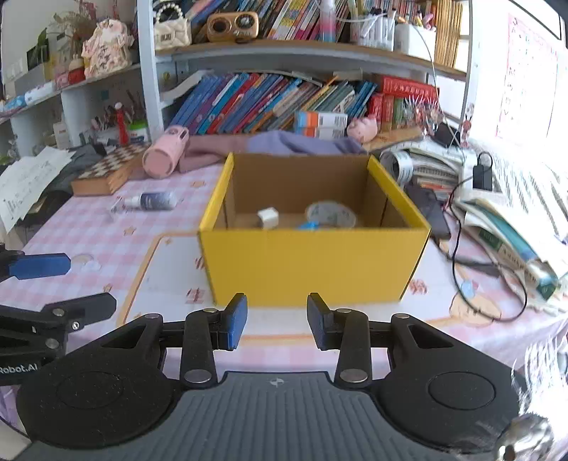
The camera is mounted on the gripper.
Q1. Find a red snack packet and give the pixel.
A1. Not found

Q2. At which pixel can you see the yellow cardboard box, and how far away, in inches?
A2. (312, 262), 10.6 inches

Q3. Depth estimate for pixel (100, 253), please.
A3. 15.5 inches

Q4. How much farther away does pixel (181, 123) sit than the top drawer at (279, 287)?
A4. Not in view

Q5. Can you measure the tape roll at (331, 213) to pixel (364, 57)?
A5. 22.2 inches

